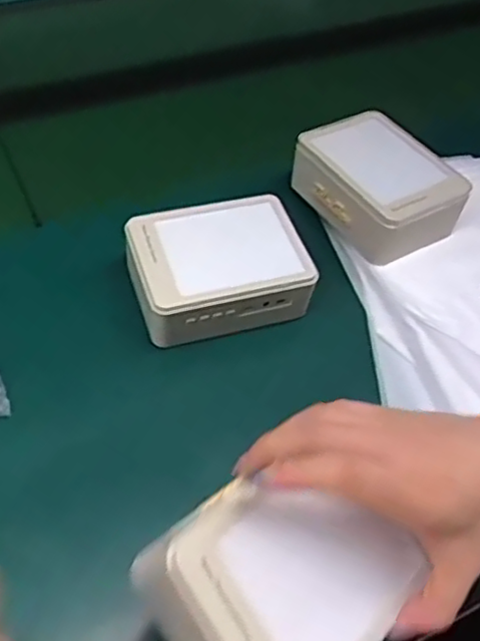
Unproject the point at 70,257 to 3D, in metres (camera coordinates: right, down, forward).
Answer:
(-0.161, -0.060, 0.635)

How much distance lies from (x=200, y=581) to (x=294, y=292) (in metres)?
0.28

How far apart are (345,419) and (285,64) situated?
2.019 feet

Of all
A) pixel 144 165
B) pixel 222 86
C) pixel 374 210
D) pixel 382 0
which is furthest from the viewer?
pixel 382 0

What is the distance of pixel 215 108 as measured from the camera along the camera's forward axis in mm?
807

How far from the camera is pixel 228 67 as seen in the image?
0.83 m

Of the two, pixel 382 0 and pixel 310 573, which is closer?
pixel 310 573

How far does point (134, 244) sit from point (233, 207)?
0.09m

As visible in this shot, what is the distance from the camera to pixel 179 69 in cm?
80.9

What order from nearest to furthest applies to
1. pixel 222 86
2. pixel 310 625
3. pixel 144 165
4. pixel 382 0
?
1. pixel 310 625
2. pixel 144 165
3. pixel 222 86
4. pixel 382 0

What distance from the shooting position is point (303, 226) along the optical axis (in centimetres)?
65.7

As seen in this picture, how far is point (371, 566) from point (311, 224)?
37.4 cm

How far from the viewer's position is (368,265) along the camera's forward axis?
2.001 feet

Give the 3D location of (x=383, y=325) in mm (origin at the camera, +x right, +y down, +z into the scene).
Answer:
(121, 4, 577)

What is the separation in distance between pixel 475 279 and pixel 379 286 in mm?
92

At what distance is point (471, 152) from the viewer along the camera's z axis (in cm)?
72.9

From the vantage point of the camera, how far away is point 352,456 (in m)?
0.33

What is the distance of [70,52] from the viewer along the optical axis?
922 mm

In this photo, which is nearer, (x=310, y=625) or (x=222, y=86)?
(x=310, y=625)

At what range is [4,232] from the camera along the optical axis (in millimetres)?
630

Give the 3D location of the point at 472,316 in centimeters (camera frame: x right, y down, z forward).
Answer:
(19.8, -0.4, 58.4)

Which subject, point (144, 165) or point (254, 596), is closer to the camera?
point (254, 596)

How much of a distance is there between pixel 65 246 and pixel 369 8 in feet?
2.51
